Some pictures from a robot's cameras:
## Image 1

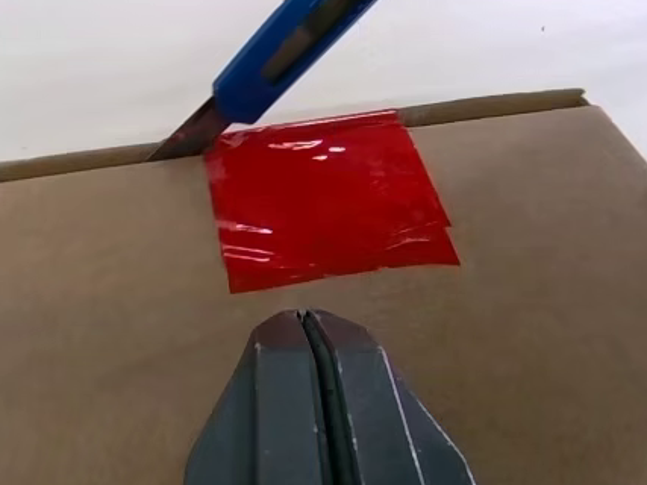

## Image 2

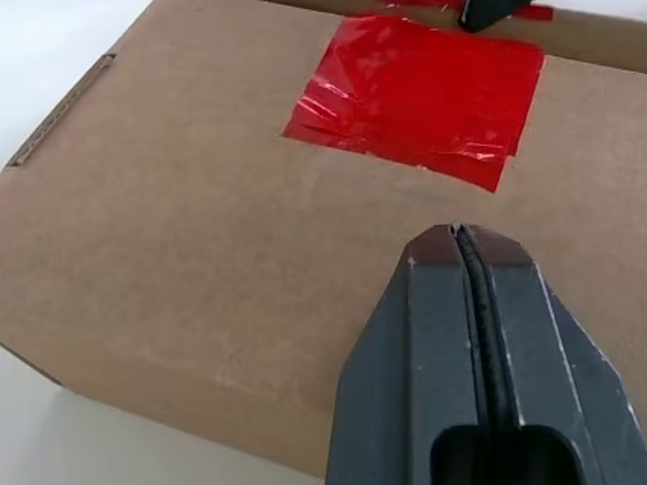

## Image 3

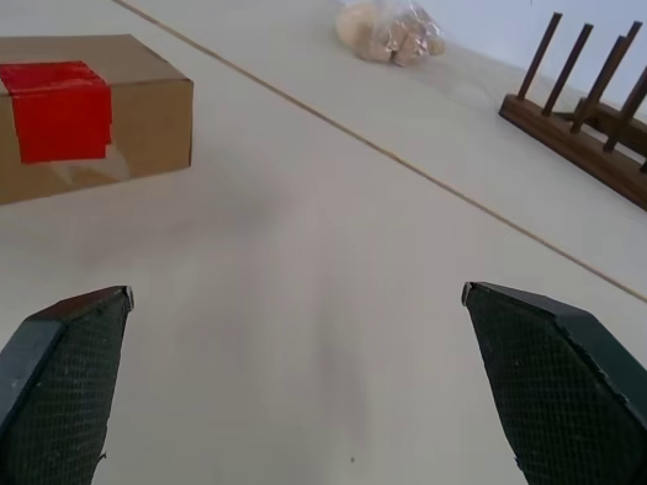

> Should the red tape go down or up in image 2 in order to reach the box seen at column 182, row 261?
down
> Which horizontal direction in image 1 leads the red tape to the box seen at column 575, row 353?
right
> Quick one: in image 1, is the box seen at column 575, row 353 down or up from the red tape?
down
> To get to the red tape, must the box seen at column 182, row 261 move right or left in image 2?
right
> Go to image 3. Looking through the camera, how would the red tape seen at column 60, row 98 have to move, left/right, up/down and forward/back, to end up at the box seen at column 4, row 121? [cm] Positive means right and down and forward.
-2.0, 1.2, -0.7
